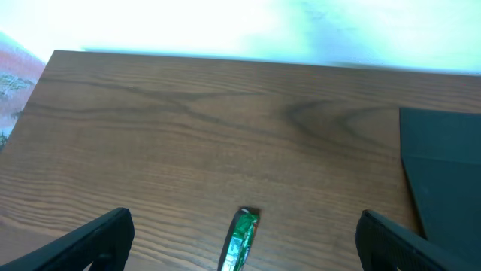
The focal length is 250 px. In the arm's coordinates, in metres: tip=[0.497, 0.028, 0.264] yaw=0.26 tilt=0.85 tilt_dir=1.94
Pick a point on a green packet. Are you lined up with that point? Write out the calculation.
Green packet: pixel (237, 243)
Going straight down, the gripper lands at: (265, 231)
Gap right in the picture ~ -0.035 m
Gap up in the picture ~ -0.015 m
Picture right, in the arm's axes = (cos(yaw), sin(yaw)) = (cos(0.26), sin(0.26)) = (0.966, 0.257)
Picture up, in the arm's axes = (-sin(yaw), cos(yaw)) = (-0.257, 0.966)
Move = gap right * picture right + gap up * picture up = -0.035 * (0.966, 0.257) + (-0.015) * (-0.257, 0.966) = (-0.030, -0.023) m
Goal = tip + move = (0.497, 0.028) + (-0.030, -0.023) = (0.467, 0.005) m
Distance to move = sqrt((-0.030)**2 + (-0.023)**2) = 0.038 m
Lined up (within 0.02 m)? 0.038 >= 0.02, so no
